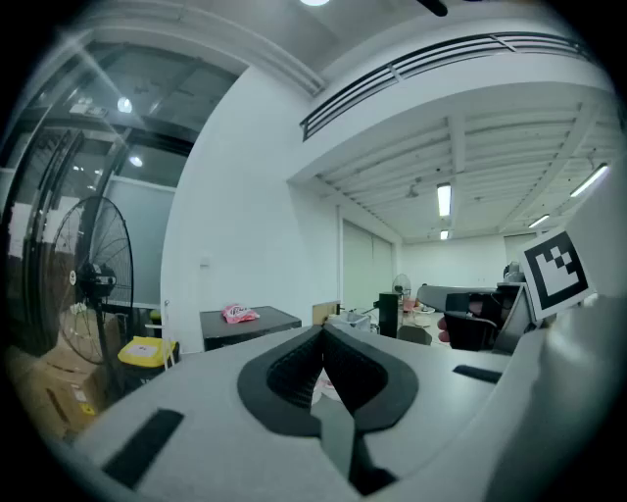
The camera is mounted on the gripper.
[request] Camera-to-spot at pixel column 224, row 226 range? Reply in plain English.
[reply] Maybe 1.30 metres.
[request] Camera-to-spot at pixel column 313, row 233 range? Reply in plain English.
[reply] Maybe 2.15 metres.
[request] Camera-to-spot at pixel column 320, row 283 range? Reply in plain English.
[reply] Maybe 2.18 metres.
[request] Camera-to-spot at pixel column 308, row 185 range? Reply in plain English.
[reply] Maybe 2.10 metres.
[request] Camera-to-spot at pixel column 289, row 217 range? Reply in plain English.
[reply] Maybe 1.87 metres.
